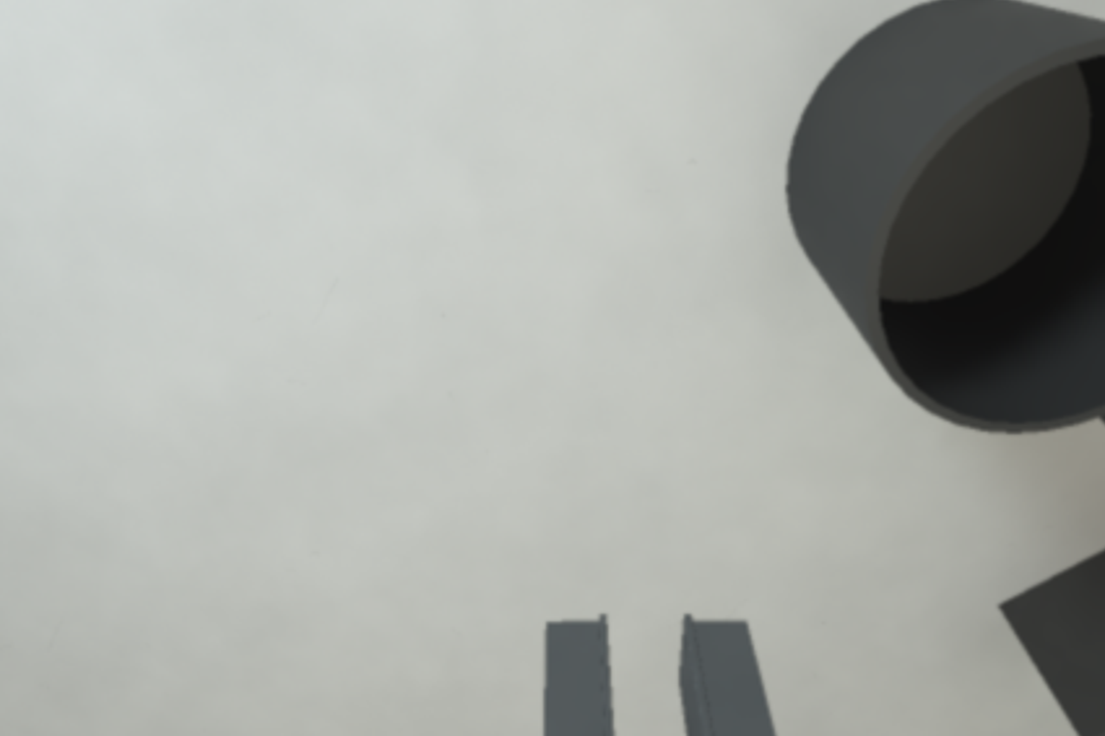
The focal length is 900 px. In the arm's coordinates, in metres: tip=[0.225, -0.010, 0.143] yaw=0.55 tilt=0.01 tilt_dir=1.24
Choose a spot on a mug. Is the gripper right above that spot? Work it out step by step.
Mug: pixel (1038, 209)
Where the gripper would land: (592, 215)
Gap right in the picture ≈ 0.137 m
Gap up in the picture ≈ 0.002 m
Picture right, in the arm's axes = (cos(yaw), sin(yaw)) = (cos(0.55), sin(0.55)) = (0.853, 0.523)
Picture up, in the arm's axes = (-sin(yaw), cos(yaw)) = (-0.523, 0.853)
Move = gap right × picture right + gap up × picture up = 0.137 × (0.853, 0.523) + 0.002 × (-0.523, 0.853) = (0.116, 0.073) m
Target = tip + move = (0.225, -0.010) + (0.116, 0.073) = (0.341, 0.063) m
Length of the move = √(0.116² + 0.073²) = 0.137 m
Lined up (within 0.02 m)? 0.137 ≥ 0.02, so no
